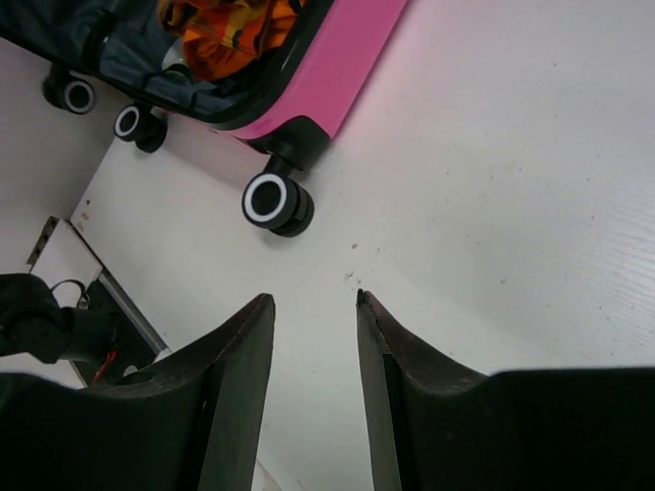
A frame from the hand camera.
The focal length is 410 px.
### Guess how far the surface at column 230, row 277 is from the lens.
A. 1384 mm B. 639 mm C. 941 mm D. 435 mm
D

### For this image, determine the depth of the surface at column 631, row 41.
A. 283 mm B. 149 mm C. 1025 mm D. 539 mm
A

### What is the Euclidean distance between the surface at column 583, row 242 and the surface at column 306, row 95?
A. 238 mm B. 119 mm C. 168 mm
A

